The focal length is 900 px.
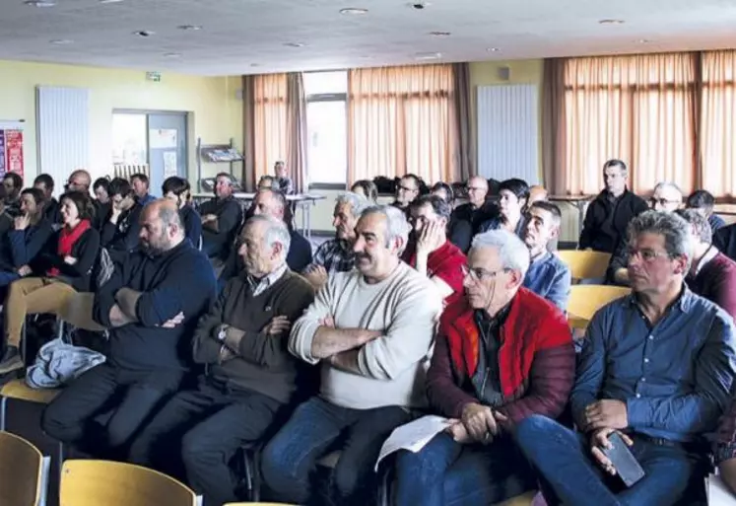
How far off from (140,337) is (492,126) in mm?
9796

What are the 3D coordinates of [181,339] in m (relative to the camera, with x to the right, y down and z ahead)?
(-0.85, 0.40, 4.11)

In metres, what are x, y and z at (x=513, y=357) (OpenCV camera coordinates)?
(0.50, 0.36, 3.07)

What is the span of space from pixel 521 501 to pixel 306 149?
493 inches

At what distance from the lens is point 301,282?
3836 millimetres

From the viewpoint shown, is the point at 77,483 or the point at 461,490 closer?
the point at 77,483

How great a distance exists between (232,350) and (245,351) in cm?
11

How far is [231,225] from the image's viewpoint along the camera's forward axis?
7895mm

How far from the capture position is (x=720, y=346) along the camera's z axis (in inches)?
113

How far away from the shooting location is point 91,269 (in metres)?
6.35

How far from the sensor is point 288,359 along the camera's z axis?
12.0 ft

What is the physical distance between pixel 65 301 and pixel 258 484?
1753mm

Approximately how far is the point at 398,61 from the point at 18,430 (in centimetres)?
889

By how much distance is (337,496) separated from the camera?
320 cm

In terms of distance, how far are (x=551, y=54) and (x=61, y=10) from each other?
663cm

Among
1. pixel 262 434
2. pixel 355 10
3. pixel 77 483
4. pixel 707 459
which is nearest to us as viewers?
pixel 77 483

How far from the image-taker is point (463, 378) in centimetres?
321

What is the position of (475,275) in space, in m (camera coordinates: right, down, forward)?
(0.38, 0.08, 3.18)

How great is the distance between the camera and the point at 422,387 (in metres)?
3.41

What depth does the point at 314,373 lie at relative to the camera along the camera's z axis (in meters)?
3.76

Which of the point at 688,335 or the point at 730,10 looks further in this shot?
the point at 730,10

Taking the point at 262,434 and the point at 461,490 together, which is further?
the point at 262,434

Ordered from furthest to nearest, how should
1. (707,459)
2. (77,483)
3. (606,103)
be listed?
(606,103) → (707,459) → (77,483)
